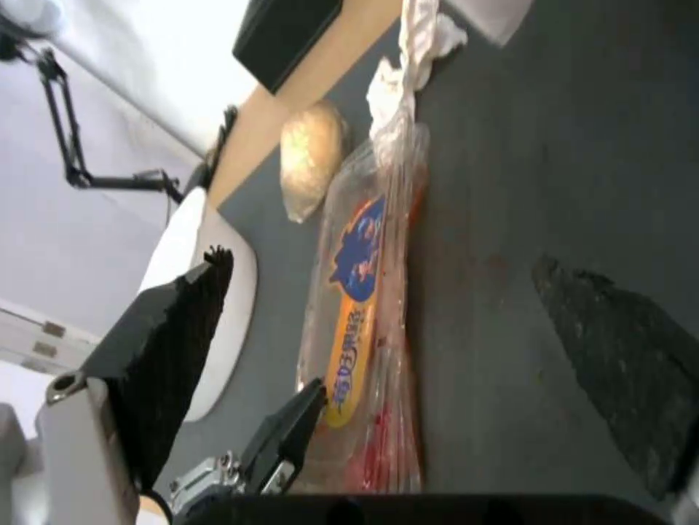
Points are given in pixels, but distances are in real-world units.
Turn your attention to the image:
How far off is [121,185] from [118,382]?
3.039 feet

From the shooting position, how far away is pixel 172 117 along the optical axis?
0.94 metres

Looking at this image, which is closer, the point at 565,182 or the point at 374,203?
the point at 565,182

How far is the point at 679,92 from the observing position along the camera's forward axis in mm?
172

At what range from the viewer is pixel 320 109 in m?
0.38

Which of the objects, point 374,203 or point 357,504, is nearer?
point 357,504

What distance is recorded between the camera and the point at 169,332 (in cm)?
8.6

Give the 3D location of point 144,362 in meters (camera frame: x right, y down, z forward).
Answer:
(-0.045, 0.017, 0.077)

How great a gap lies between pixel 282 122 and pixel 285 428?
0.47 m

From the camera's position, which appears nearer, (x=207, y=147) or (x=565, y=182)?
(x=565, y=182)

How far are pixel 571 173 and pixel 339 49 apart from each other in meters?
0.39

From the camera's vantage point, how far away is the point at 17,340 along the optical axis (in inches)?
34.49

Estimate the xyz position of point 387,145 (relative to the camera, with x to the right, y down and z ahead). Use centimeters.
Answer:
(3.2, -7.2, 29.4)

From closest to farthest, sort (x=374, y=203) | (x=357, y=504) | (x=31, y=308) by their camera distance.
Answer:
(x=357, y=504), (x=374, y=203), (x=31, y=308)

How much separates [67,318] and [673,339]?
1.21m

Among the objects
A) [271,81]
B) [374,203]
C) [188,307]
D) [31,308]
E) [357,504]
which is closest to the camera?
[357,504]

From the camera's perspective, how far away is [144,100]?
90.9 cm

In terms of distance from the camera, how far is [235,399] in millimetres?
398

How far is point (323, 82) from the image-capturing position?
1.697 ft

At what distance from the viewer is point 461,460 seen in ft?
0.63

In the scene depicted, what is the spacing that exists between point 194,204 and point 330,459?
37.0cm

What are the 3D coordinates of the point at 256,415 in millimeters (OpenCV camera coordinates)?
(-94, 118, 356)

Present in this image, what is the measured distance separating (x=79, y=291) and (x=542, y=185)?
1.17 m
